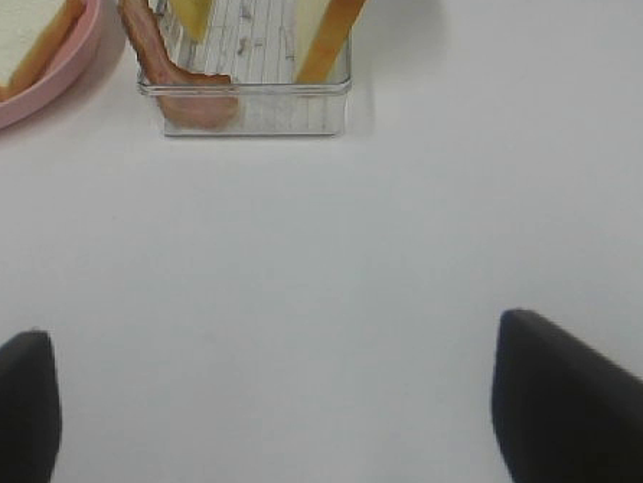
Which way should someone move the bacon strip so it appears centred left-to-right in the photo, with the camera unchanged?
=> Right
Would the gripper fingertips undershoot the bacon strip given a forward move of 830 mm?
=> No
